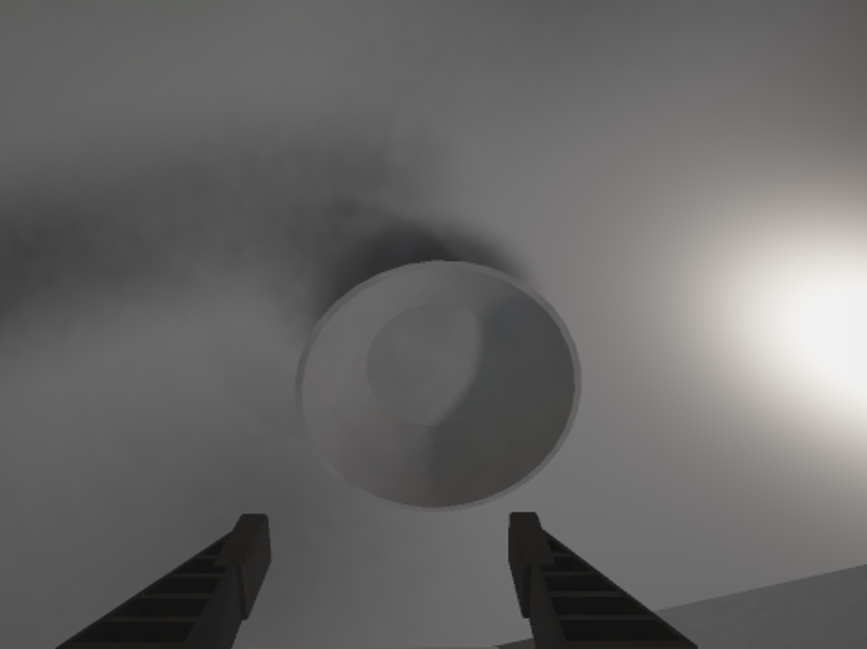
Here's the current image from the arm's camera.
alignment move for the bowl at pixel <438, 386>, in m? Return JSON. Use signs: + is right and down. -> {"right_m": 0.020, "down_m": -0.019}
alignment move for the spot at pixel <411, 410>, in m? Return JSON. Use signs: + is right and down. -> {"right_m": 0.006, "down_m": -0.006}
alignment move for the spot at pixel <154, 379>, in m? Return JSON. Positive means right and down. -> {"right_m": -0.120, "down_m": -0.023}
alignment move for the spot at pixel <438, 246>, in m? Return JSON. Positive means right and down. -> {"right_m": 0.019, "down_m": -0.089}
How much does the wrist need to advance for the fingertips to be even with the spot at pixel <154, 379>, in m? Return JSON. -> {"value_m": 0.089}
